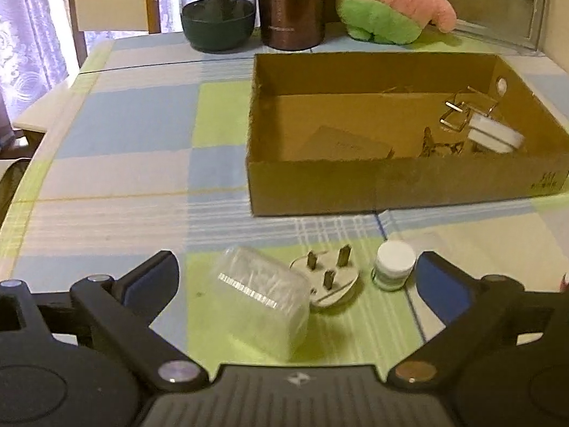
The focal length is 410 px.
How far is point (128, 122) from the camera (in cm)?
47.4
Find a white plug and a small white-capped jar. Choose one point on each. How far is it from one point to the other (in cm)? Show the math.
White plug: pixel (327, 280), depth ≈ 28.2 cm
Small white-capped jar: pixel (395, 264), depth ≈ 29.3 cm
Gap in the image plane ≈ 5.3 cm
Depth gap = 29.3 - 28.2 = 1.1 cm
Straight-line distance = sqrt(gap in the image plane^2 + depth gap^2) = sqrt(5.3^2 + 1.1^2) = 5.4 cm
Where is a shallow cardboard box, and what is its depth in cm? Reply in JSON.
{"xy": [406, 188], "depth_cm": 35.0}
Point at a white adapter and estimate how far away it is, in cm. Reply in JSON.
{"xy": [495, 137], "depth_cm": 38.0}
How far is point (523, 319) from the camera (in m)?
0.082
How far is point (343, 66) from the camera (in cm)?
50.0
